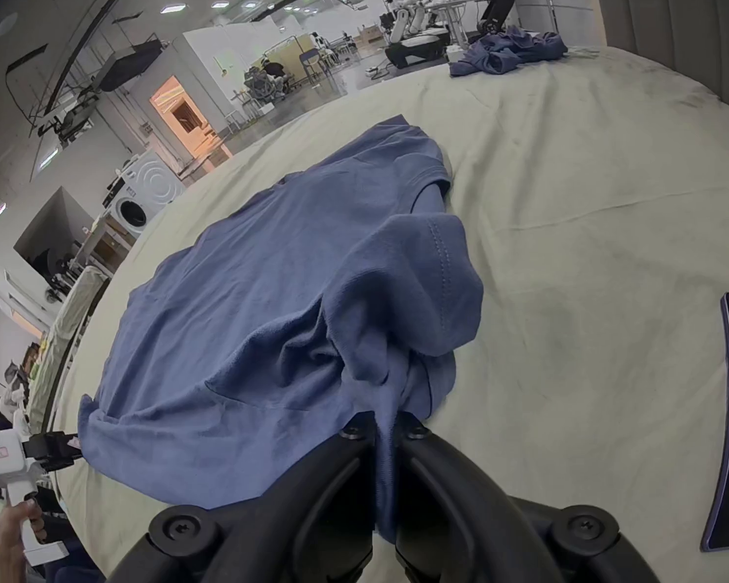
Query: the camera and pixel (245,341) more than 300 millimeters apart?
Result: no
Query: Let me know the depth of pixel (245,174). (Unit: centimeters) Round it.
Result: About 59 centimeters from the camera.
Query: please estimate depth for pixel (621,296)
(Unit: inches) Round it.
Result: Its depth is about 5 inches.
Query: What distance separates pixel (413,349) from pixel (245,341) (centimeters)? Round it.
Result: Roughly 11 centimeters.
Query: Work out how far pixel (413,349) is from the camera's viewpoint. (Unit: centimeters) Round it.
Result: Pixel (413,349) sits about 12 centimeters away.
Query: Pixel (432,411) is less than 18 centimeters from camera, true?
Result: yes
